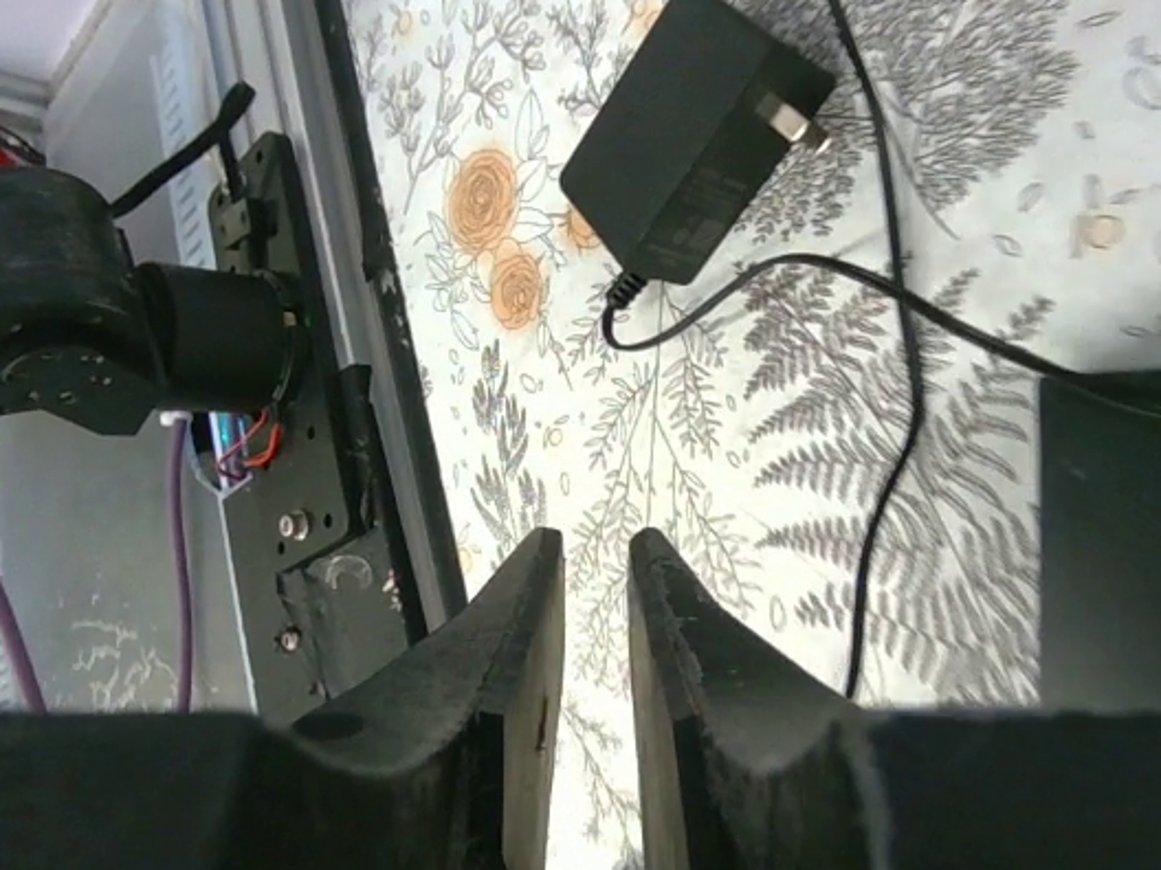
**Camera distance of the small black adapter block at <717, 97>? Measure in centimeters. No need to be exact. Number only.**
25

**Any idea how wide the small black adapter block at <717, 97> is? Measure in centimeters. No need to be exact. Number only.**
5

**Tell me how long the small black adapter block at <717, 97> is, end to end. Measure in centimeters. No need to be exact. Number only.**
7

